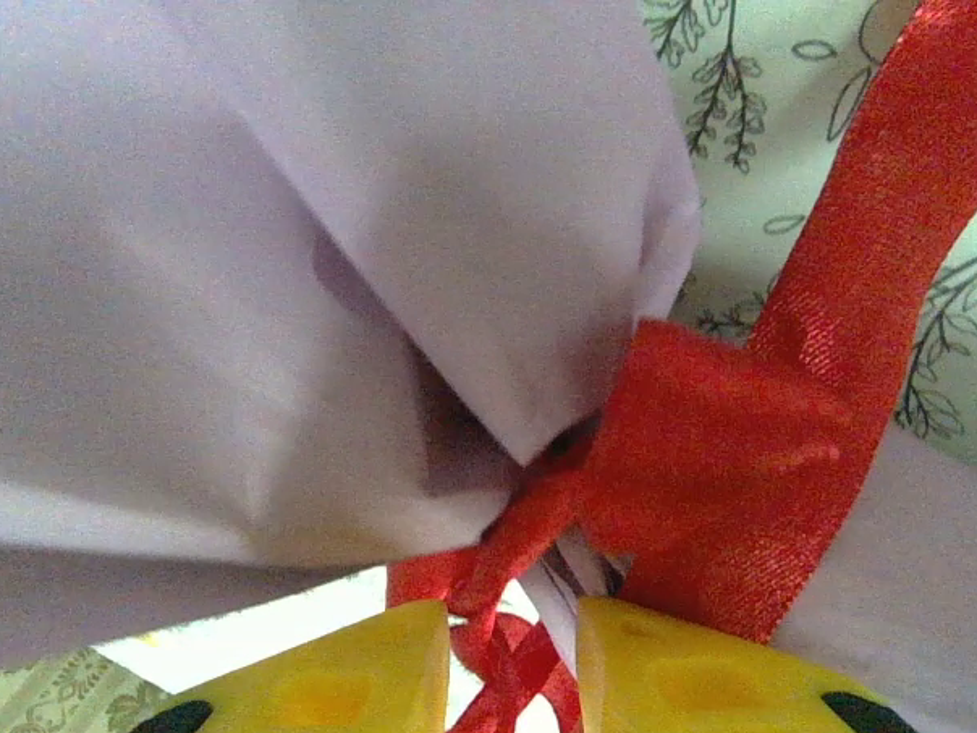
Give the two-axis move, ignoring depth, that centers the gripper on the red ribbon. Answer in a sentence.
Go 0.9 inches right and 1.3 inches up.
